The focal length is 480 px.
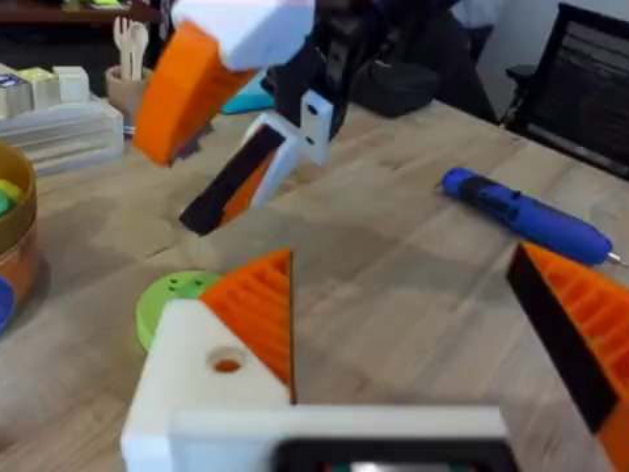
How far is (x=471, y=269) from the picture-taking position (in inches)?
20.31

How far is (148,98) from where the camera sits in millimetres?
202

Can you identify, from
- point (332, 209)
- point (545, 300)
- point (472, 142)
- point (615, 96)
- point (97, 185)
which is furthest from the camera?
point (615, 96)

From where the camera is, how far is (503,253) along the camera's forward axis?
1.825 feet

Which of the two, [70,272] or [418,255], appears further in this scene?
[418,255]

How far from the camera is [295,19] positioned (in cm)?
22.1

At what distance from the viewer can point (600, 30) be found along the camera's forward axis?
1.52 meters

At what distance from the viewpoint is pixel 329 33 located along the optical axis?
0.871 feet

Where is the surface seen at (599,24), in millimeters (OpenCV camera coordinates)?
(864, -643, 1512)

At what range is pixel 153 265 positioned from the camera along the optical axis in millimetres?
407

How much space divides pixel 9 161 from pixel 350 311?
289 millimetres

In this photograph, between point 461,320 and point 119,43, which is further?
point 119,43

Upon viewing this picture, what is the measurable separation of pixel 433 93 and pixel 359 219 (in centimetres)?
48.6

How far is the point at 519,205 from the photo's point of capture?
0.58m

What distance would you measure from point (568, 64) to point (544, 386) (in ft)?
4.98

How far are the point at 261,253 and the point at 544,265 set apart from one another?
32.3 centimetres

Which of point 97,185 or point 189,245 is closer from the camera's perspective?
point 189,245

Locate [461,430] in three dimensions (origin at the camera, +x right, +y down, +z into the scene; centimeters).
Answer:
(2.5, 3.4, 8.4)

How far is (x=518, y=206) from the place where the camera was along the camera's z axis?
0.58 meters

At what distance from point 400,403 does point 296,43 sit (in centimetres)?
25.5

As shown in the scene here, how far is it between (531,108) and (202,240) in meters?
1.60

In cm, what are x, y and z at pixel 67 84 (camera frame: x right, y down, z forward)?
(-26.2, -16.1, 49.3)

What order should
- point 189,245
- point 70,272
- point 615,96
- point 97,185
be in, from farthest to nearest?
point 615,96
point 97,185
point 189,245
point 70,272
